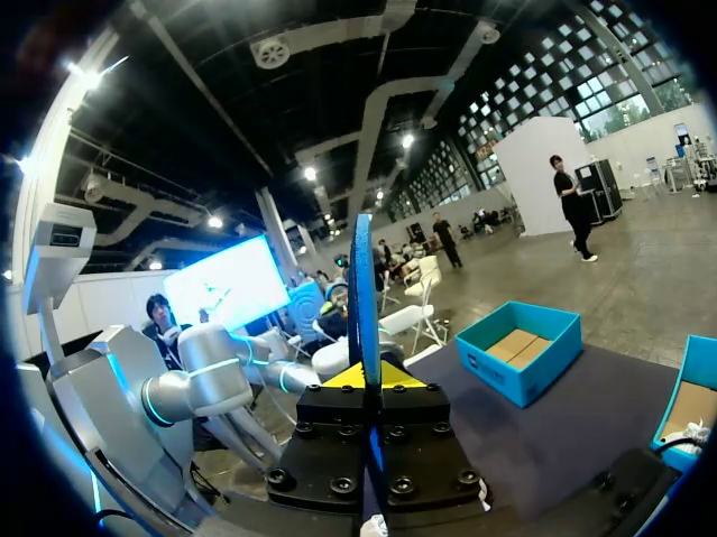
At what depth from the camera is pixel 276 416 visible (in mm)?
2338

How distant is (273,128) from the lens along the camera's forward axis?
4400 millimetres

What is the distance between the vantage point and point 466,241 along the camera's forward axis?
699.0 cm

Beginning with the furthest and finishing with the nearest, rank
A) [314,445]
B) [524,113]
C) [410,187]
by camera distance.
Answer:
[410,187] → [524,113] → [314,445]

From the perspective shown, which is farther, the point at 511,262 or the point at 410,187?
the point at 410,187

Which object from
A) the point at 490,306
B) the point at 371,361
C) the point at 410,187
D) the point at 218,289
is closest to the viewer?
the point at 371,361

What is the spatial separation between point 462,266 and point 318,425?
240.71 inches

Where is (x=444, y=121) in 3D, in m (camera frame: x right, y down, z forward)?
(2.605, -4.641, 5.998)

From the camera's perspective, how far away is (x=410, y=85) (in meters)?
4.394

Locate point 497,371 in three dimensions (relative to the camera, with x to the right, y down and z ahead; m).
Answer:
(0.390, 0.293, 0.538)

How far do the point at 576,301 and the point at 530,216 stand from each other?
410.6 centimetres

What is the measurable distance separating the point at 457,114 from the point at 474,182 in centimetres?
227.6

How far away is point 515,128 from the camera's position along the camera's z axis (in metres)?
4.351

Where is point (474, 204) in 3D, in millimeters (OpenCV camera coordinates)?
(3630, -2065, 6667)

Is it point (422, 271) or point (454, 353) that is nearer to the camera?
point (454, 353)

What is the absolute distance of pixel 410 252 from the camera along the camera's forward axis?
6.594 metres

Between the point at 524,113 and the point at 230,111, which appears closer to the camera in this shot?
the point at 230,111

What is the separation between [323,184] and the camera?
681.2 cm

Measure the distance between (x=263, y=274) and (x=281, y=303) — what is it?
0.290 m

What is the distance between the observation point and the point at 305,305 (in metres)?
3.285

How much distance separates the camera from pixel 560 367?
0.453 meters

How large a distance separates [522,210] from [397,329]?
5587 millimetres

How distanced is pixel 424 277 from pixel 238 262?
2168 mm
